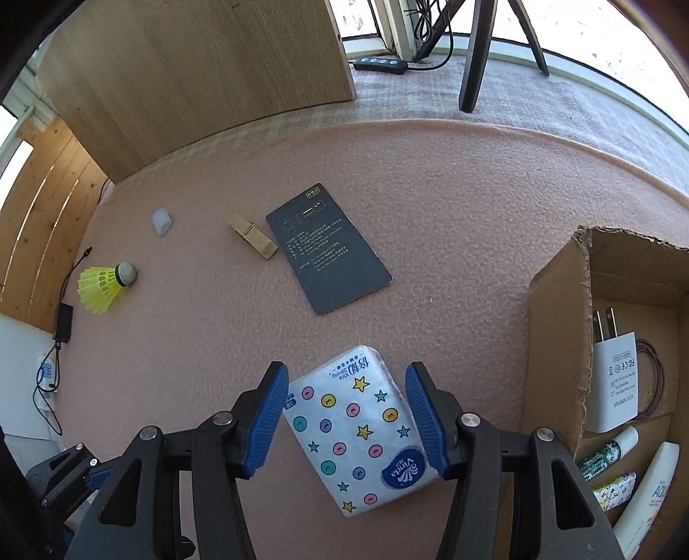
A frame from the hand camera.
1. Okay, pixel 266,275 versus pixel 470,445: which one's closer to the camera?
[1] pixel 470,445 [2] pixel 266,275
1
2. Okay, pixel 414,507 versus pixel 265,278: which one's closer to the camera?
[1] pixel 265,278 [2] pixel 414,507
2
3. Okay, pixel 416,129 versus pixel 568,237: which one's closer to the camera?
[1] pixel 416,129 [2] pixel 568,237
2
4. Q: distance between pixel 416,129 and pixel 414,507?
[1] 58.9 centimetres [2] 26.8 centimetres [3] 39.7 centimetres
2
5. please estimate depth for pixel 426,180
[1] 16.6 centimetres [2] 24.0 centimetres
1
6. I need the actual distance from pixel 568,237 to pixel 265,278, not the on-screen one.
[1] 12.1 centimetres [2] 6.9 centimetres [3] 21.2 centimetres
3
